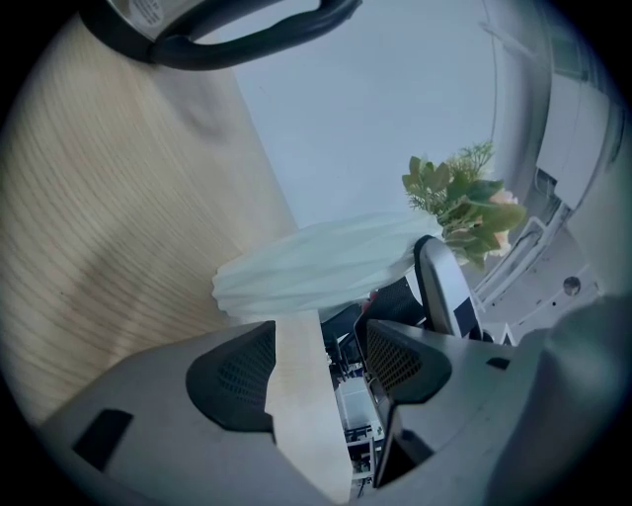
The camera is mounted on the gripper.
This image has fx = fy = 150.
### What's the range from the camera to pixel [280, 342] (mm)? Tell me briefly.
About 204 mm.

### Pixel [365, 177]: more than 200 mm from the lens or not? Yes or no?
yes

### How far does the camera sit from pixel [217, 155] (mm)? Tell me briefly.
About 161 mm.

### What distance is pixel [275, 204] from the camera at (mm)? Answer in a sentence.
It's roughly 404 mm from the lens.

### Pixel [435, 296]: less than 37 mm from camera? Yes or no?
no

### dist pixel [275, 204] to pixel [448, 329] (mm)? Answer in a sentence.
It comes to 433 mm.

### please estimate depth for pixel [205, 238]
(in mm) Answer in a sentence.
I'd say 121 mm.

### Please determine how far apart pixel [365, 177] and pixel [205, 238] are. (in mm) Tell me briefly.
Estimated: 645 mm.

